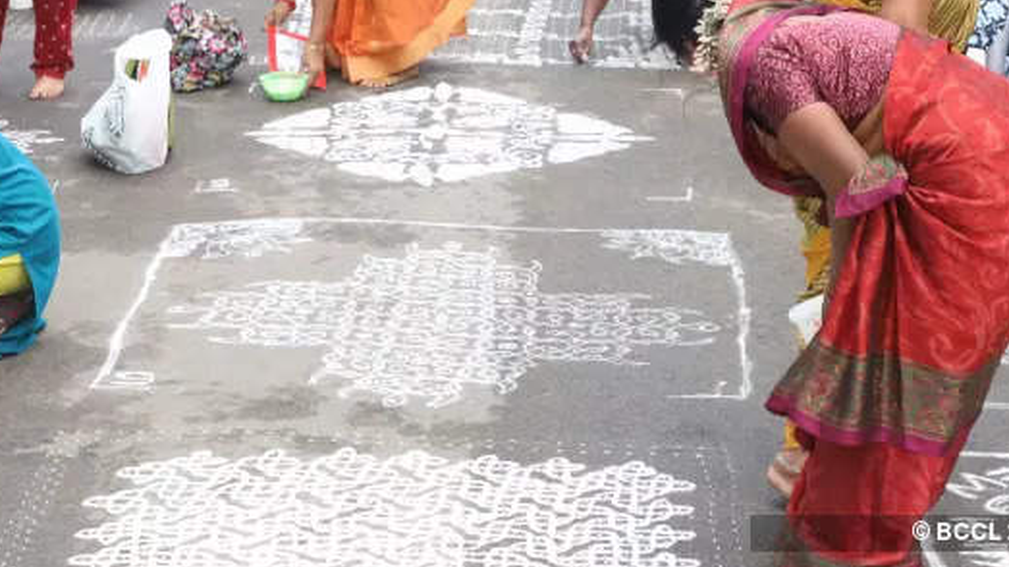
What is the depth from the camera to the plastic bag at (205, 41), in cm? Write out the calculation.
Opposite edges: (183, 0), (183, 93)
Real size across the line of sight ≈ 31.3 cm
Apparent size = 93 - 0 = 93 px
Focal length ≈ 2440 px
Depth = focal length * real size / apparent size = 2440 * 31.3 / 93 = 821.2 cm
